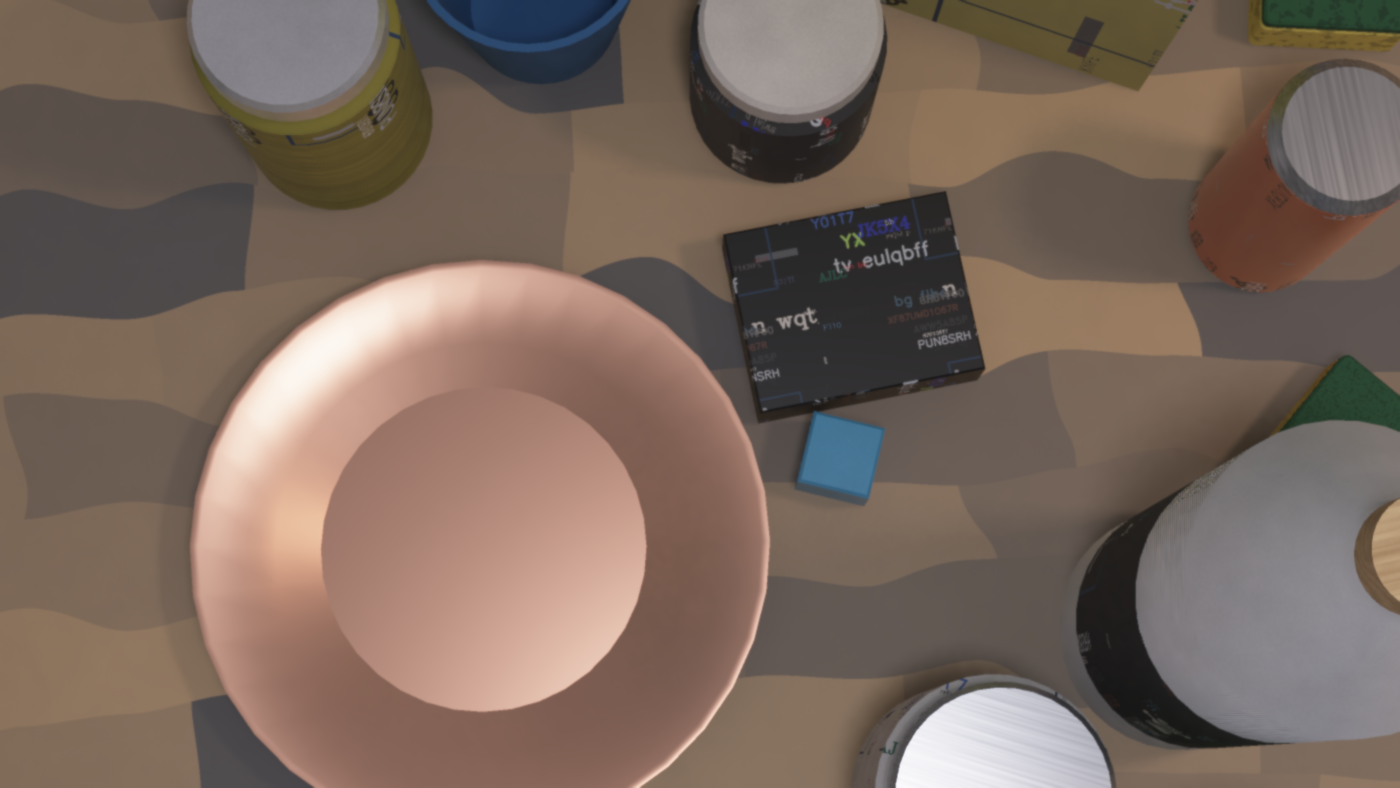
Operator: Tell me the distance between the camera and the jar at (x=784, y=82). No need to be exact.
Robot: About 83cm.
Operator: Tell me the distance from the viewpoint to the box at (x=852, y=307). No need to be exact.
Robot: Estimated at 89cm.
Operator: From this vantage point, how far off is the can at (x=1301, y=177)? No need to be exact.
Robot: 79cm, roughly.
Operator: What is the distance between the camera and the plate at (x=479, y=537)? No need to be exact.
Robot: Maybe 90cm.
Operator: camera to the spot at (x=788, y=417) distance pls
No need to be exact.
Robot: The spot at (x=788, y=417) sits about 91cm away.
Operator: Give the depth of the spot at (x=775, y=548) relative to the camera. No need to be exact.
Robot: Maybe 90cm.
